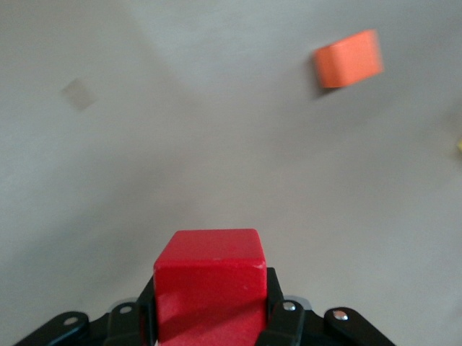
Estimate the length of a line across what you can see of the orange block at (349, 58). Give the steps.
Actual size ≈ 5.0 cm
Edges: (341, 40), (358, 80)
Size in the image = √((358 − 341)² + (80 − 40)²) = 43 px
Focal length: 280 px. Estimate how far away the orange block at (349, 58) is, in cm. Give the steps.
Distance = focal length × actual size ÷ size in the image = 280 × 5.0 ÷ 43 = 32.6 cm
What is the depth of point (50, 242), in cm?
34.7
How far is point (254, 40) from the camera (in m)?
0.33
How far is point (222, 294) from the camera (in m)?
0.12
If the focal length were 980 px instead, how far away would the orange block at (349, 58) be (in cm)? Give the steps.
Distance = focal length × actual size ÷ size in the image = 980 × 5.0 ÷ 43 = 114.0 cm
